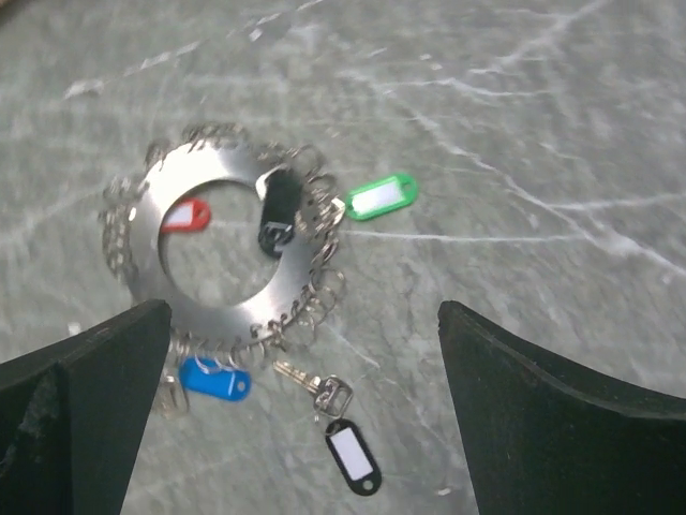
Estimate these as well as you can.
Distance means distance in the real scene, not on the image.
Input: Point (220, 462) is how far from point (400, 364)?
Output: 0.131m
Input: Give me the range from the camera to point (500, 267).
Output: 0.299m
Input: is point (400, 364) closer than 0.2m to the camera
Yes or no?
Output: no
